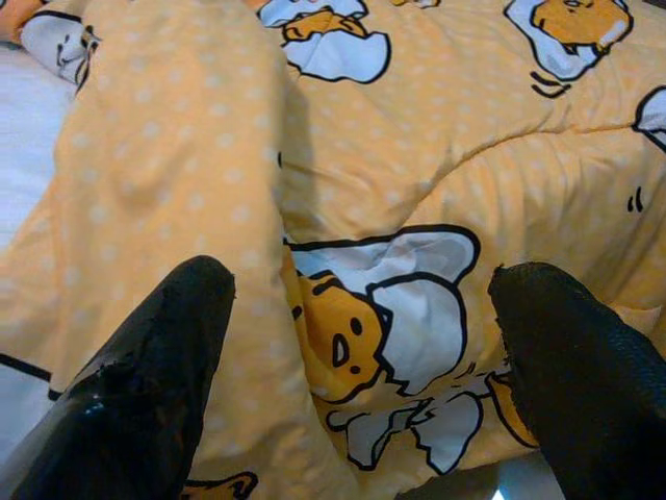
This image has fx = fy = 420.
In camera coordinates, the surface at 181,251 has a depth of 23.8cm.
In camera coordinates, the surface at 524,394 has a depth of 8.7cm.
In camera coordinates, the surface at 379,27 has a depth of 47.2cm.
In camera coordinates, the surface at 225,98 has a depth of 26.8cm.
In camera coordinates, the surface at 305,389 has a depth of 25.5cm.
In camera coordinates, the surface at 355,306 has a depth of 28.5cm.
